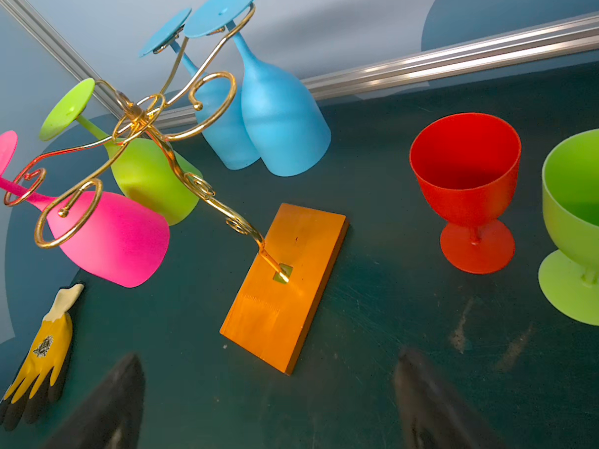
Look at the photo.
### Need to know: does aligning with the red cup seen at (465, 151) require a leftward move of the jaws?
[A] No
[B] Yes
A

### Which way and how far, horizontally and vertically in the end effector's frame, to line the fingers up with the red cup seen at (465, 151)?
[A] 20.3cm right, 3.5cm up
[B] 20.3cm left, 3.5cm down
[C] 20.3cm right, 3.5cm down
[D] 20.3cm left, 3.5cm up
C

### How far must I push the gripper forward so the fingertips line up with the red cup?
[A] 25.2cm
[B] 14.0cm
A

